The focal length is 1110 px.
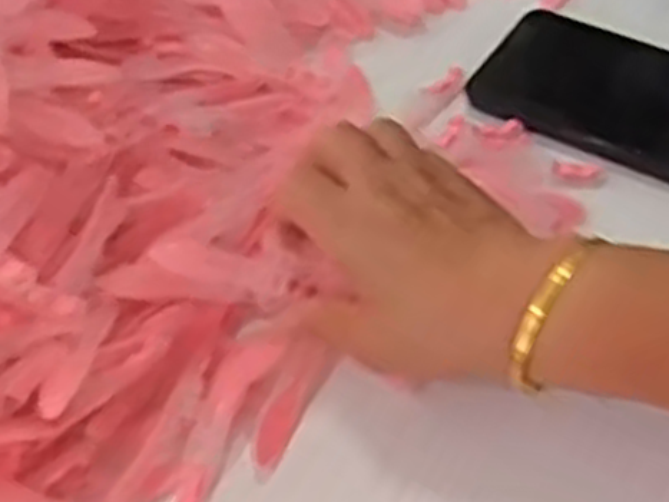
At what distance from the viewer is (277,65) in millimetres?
605

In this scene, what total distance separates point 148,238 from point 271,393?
88 mm

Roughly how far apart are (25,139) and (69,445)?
129 mm

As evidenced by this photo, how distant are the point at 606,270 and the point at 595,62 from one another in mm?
197

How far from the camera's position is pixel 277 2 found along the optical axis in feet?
2.061

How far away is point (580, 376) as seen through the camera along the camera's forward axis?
0.407 m

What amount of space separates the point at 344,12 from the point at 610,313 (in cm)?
29.5

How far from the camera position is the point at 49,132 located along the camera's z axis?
507 mm

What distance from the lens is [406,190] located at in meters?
0.441

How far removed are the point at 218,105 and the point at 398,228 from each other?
0.194 meters

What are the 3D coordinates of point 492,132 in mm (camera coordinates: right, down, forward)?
(80, -60, 557)

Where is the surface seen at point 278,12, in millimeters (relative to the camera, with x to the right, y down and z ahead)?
(-28, -132, 627)

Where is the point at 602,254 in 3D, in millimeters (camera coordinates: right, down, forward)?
(101, 2, 412)

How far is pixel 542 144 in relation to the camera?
1.790 ft

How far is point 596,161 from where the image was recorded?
0.530 metres

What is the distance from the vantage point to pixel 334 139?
47.4cm

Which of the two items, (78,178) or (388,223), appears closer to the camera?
(388,223)

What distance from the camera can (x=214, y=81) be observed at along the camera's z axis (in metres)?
0.588

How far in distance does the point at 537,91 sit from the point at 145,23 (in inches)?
8.38
